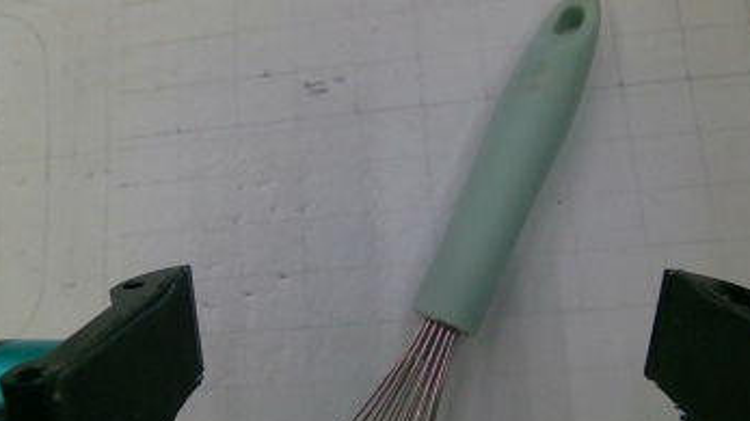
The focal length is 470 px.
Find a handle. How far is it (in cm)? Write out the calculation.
Pixel: (537, 104)
Edge pixels: (483, 146), (545, 173)
Span in the image = sqrt((545 - 483)^2 + (173 - 146)^2) = 68 px
Physical span: about 2.1 cm
Depth = focal length * physical span / span in the image = 470 * 2.1 / 68 = 14.5 cm
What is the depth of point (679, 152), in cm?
16.6
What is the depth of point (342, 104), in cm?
18.1
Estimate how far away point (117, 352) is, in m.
0.066
